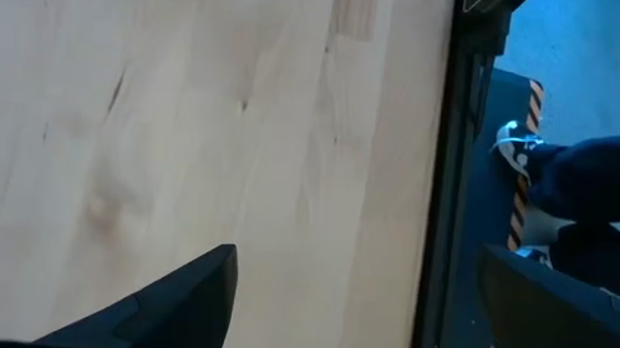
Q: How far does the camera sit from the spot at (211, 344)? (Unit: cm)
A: I'd estimate 8.7 cm.
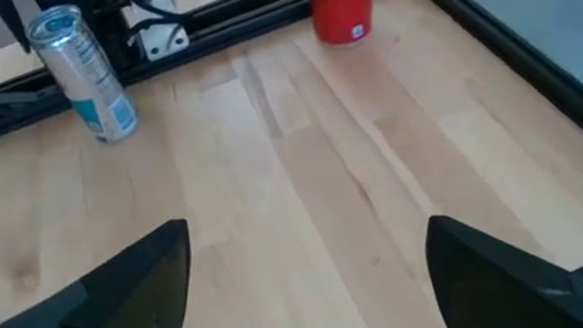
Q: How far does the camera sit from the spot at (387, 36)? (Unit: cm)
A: I'd estimate 52.1 cm.
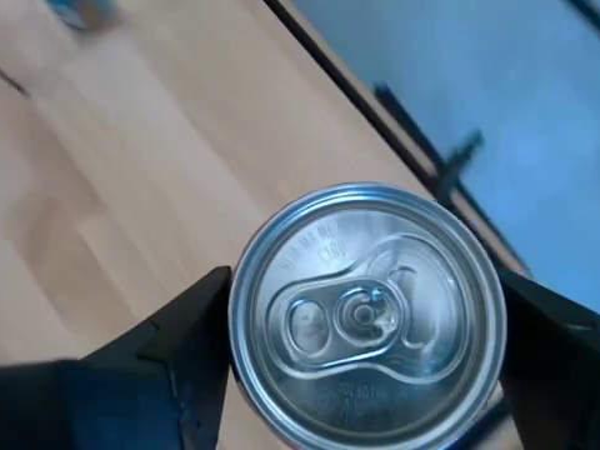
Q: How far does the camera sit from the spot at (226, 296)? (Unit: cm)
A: I'd estimate 9.4 cm.
